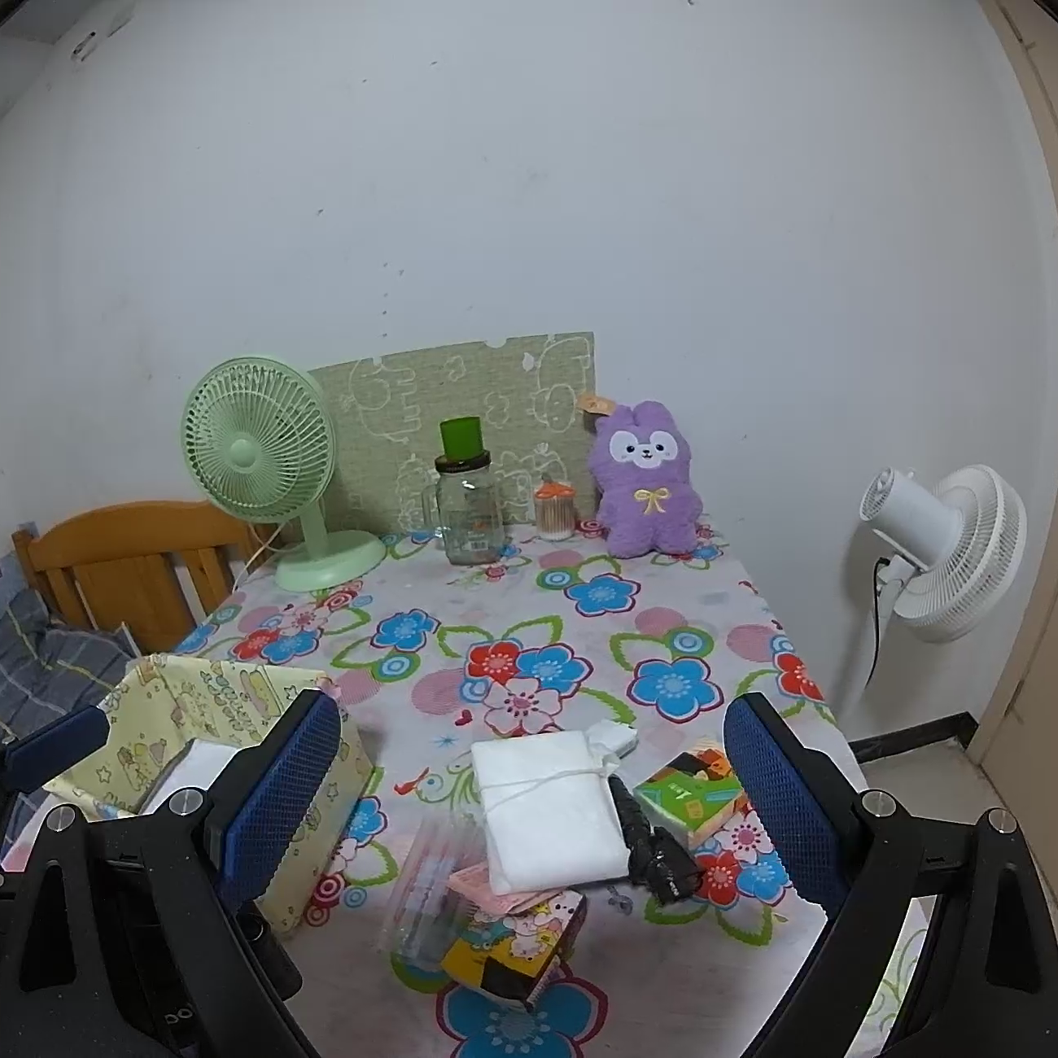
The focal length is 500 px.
Hey, could you tell me where the white fan sits relative to the gripper camera? Give me x, y, z in cm, with the axes defined as x forward, y right, z down.
(53.1, 61.9, -2.9)
x, y, z in cm of the purple plush toy relative to the camera (x forward, y right, z down)?
(61.4, 14.9, -6.1)
